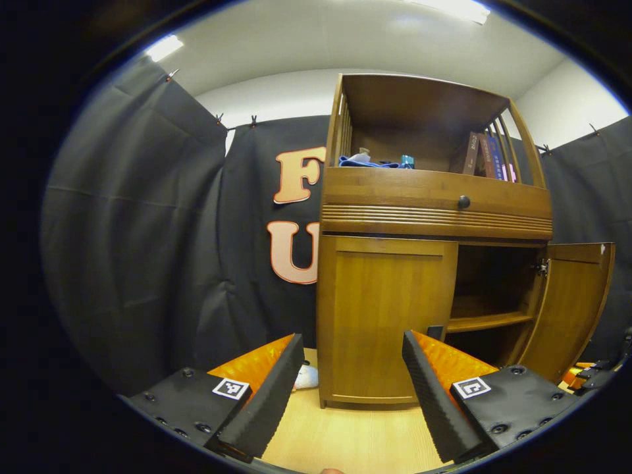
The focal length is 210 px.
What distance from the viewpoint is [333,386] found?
16.14 inches

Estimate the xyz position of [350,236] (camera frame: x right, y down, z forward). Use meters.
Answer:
(0.065, -0.001, 0.395)

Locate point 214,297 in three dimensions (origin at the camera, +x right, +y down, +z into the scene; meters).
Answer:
(-0.501, 0.322, 0.895)

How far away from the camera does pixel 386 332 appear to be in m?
0.376

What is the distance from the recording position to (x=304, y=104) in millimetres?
1249

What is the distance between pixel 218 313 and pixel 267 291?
285 millimetres

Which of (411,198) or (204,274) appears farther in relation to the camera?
(204,274)

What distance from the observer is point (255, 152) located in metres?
1.072

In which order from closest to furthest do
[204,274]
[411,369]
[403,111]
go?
[411,369], [403,111], [204,274]

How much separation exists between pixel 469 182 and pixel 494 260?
1.463ft

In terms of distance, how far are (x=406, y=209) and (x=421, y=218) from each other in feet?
0.111

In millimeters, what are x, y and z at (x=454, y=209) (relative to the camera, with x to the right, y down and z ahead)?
(267, -64, 342)

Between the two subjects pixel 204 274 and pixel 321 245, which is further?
pixel 204 274

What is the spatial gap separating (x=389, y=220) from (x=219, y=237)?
0.879 m

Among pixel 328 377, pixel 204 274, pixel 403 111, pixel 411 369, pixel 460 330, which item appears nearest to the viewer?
pixel 411 369

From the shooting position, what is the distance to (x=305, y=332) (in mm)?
950

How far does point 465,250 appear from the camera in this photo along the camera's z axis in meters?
0.628

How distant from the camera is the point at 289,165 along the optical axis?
99.3 centimetres

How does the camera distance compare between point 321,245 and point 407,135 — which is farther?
point 407,135

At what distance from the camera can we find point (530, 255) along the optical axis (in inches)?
13.57

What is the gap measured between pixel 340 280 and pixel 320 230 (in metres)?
0.119

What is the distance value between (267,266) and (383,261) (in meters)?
0.725

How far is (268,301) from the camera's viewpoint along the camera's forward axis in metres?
1.000
